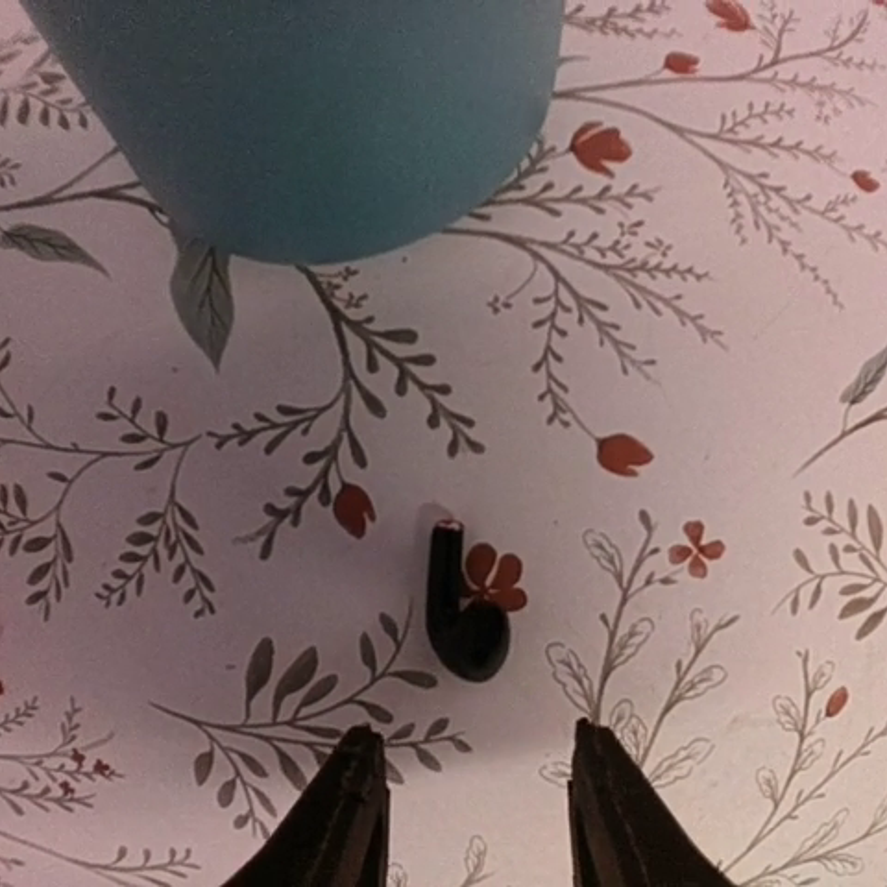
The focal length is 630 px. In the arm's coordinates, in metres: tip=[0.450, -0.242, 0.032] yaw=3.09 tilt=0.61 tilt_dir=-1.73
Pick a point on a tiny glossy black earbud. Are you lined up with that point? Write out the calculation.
Tiny glossy black earbud: at (470, 636)
Going straight down, the gripper lands at: (470, 708)
Gap right in the image ≈ 0.000 m
Gap up in the image ≈ 0.016 m
Image right, in the arm's axes = (cos(yaw), sin(yaw)) = (cos(3.09), sin(3.09)) = (-0.999, 0.052)
Image up, in the arm's axes = (-sin(yaw), cos(yaw)) = (-0.052, -0.999)
Move = gap right × image right + gap up × image up = 0.000 × (-0.999, 0.052) + 0.016 × (-0.052, -0.999) = (-0.001, -0.016) m
Target = tip + move = (0.450, -0.242) + (-0.001, -0.016) = (0.449, -0.258) m
Distance to move = √((-0.001)² + (-0.016)²) = 0.016 m
Lined up (within 0.02 m)? 0.016 < 0.02, so yes
